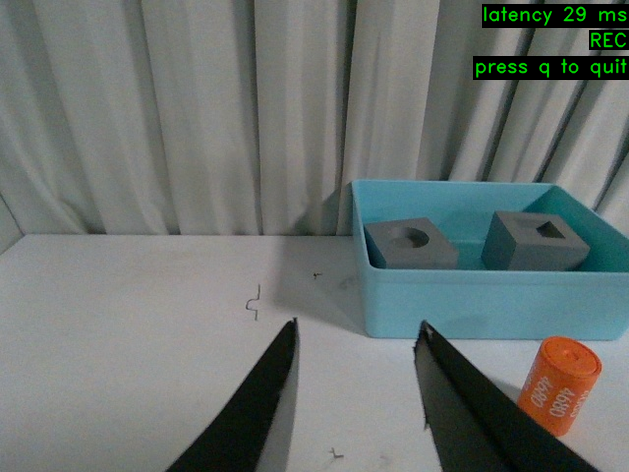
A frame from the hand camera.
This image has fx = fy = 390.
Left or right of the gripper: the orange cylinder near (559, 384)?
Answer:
Right.
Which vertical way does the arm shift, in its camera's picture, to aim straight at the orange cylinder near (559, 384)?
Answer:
Down.
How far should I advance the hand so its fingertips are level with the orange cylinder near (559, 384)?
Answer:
140 mm.
